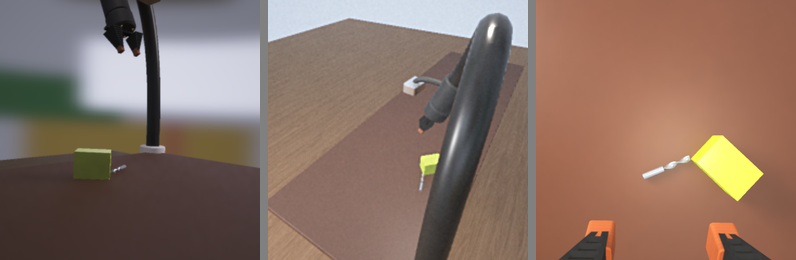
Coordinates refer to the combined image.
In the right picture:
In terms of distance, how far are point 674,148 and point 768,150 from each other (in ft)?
0.439

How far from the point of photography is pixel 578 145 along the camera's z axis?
1.173 feet

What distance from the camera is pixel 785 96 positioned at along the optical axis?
374 millimetres

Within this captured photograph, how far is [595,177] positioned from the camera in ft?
1.173

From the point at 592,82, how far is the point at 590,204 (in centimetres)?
17.6

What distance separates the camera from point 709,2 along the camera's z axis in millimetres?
373

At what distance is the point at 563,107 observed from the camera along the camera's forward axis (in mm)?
358

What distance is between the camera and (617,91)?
363 mm

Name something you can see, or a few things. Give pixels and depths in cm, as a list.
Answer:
- block (727, 166): 31.4 cm

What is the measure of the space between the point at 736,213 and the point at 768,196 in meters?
0.051

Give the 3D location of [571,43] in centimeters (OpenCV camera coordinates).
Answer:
(-13.9, -12.6, 36.1)

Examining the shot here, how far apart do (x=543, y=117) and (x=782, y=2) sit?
15.23 inches

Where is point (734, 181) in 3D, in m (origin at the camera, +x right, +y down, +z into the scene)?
(0.083, 0.063, 0.314)

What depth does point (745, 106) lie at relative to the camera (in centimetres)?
37.1

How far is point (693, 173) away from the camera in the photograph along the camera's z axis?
14.34 inches
